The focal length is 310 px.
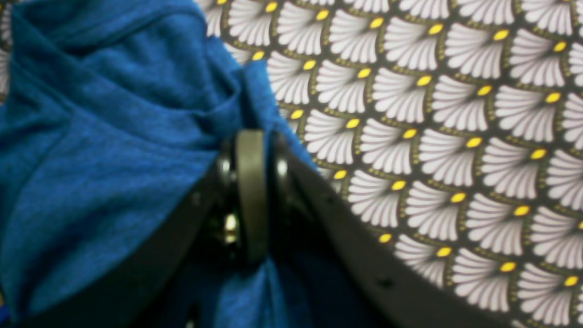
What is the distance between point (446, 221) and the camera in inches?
6.07

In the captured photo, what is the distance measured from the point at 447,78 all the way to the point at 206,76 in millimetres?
115

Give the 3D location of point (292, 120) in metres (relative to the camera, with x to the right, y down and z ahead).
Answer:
(0.000, -0.022, 0.161)

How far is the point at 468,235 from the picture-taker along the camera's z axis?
0.154 m

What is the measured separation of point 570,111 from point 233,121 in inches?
6.12

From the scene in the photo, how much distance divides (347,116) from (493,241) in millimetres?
90

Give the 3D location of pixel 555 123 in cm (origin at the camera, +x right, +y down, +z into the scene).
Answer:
(12.1, -1.9, 15.5)

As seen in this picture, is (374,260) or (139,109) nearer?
(374,260)

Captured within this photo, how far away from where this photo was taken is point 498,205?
0.154 meters

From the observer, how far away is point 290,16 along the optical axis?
0.166m

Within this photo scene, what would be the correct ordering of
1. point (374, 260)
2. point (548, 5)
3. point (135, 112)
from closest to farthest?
point (374, 260), point (135, 112), point (548, 5)

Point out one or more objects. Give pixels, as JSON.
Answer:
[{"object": "T-shirt", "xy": [99, 142]}]

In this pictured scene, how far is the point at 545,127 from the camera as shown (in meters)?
0.155

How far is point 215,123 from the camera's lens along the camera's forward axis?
0.459 ft

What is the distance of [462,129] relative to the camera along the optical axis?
15.6 centimetres

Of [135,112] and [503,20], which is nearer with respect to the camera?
[135,112]

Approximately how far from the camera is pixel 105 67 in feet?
0.462

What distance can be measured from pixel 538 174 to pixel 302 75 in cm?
12.0
